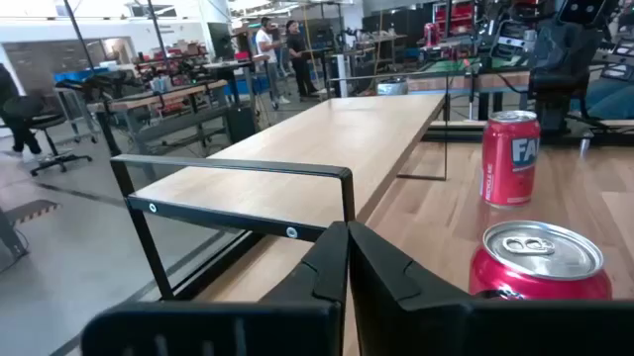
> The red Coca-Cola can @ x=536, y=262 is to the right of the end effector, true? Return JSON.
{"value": true}
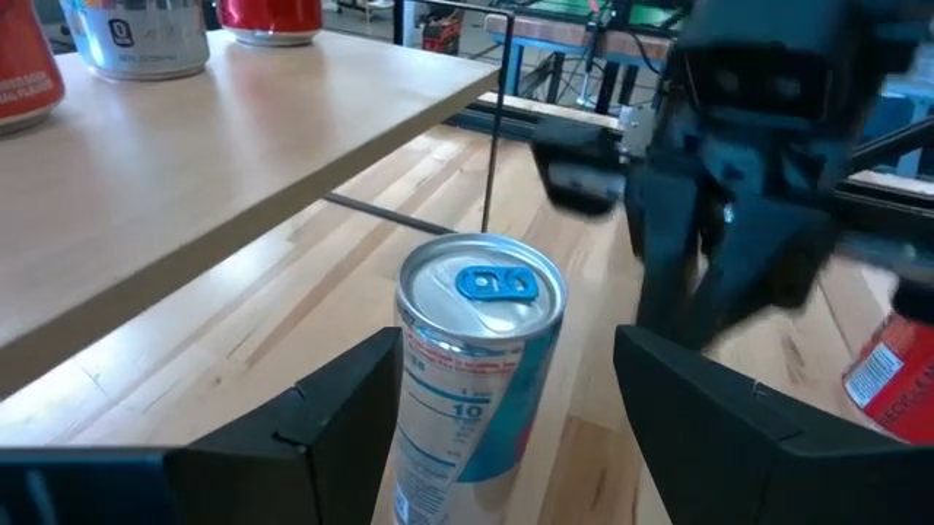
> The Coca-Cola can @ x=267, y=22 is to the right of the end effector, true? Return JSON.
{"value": false}
